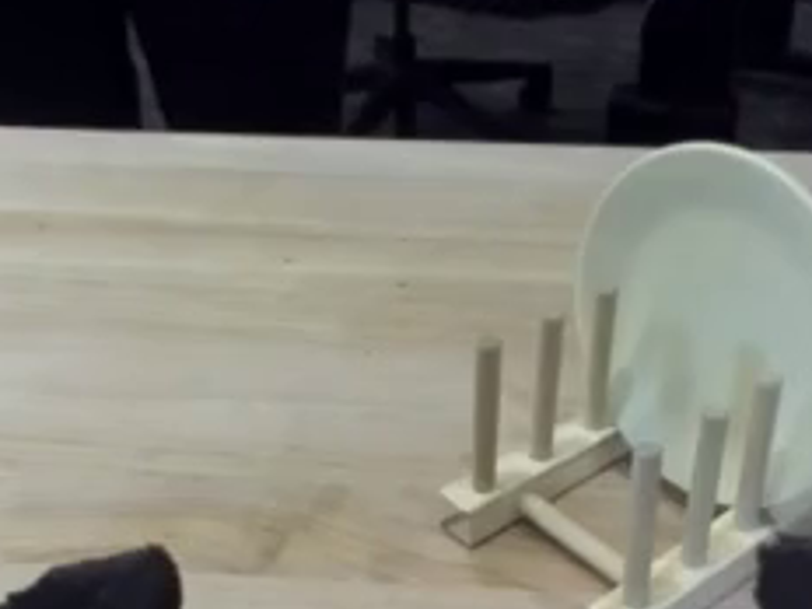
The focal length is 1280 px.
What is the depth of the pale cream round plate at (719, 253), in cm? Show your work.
True size ≈ 11.3 cm
Edges: (665, 153), (794, 505)
Size in pixels = √((794 - 665)² + (505 - 153)²) = 375 px
Depth = focal length · true size / size in pixels = 1280 · 11.3 / 375 = 38.6 cm
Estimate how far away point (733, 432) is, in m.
0.399
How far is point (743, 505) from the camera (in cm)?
39.5
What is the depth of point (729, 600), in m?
0.399
